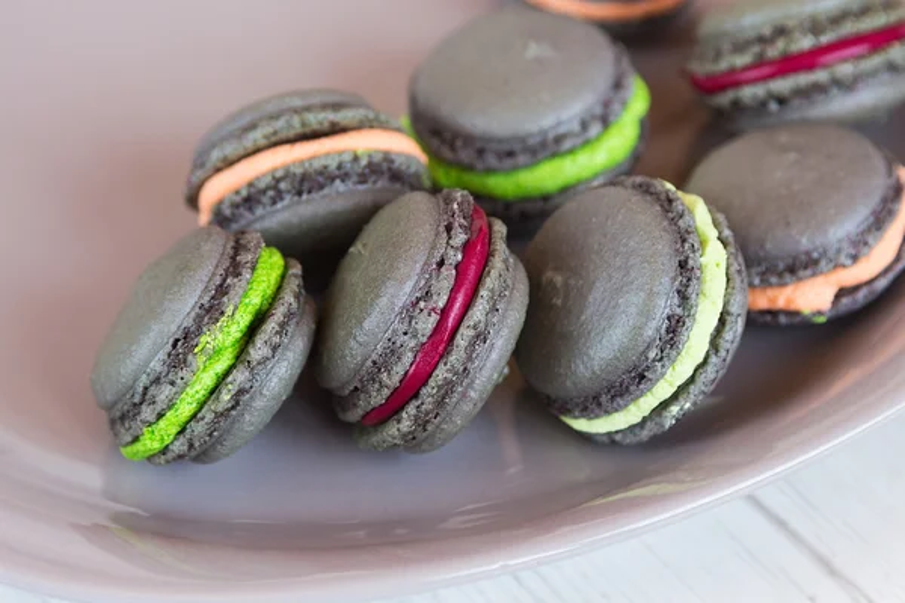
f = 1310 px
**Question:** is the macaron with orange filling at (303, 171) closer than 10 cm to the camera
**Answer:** no

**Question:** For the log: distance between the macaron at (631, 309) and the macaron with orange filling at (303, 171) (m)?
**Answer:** about 0.063 m

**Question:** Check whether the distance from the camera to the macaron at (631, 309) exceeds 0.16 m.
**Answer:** yes

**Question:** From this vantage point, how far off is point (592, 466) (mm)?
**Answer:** about 229 mm

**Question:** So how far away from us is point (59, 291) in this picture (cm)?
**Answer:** about 26.1 cm

